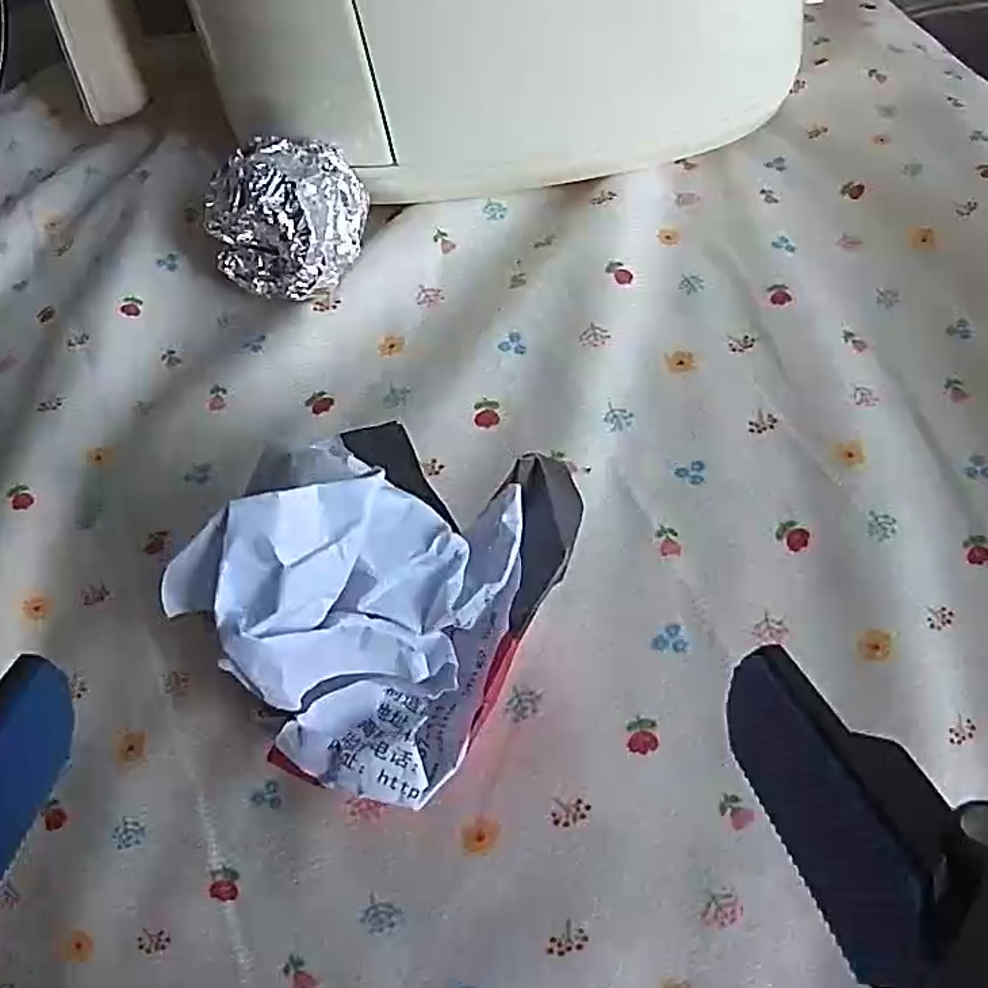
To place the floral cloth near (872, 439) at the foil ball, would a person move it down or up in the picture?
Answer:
Up.
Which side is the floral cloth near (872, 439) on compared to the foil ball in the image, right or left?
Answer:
Right.
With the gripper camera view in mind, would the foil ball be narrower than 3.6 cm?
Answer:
No.
